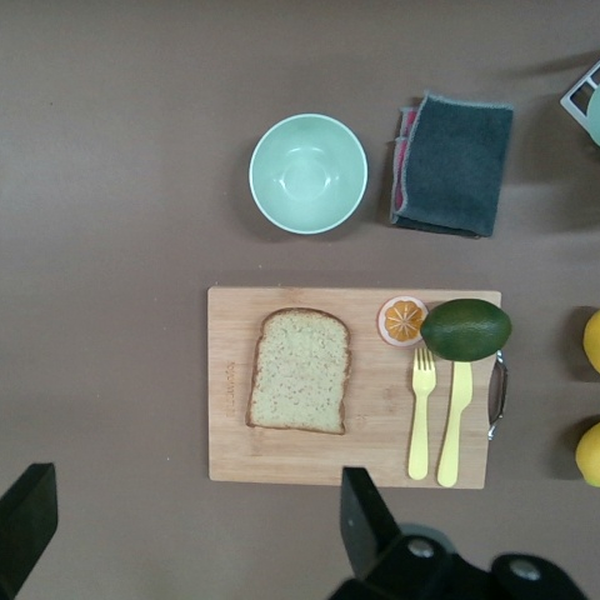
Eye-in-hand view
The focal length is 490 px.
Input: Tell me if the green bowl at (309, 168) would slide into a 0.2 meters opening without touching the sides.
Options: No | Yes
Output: Yes
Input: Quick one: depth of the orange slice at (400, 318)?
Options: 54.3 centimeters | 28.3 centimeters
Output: 54.3 centimeters
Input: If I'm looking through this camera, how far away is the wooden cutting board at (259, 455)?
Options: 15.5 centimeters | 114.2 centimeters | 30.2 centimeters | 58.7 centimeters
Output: 58.7 centimeters
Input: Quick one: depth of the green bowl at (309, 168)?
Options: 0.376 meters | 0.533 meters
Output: 0.533 meters
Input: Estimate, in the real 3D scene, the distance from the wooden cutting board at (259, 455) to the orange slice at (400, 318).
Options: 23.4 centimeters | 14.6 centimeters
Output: 23.4 centimeters
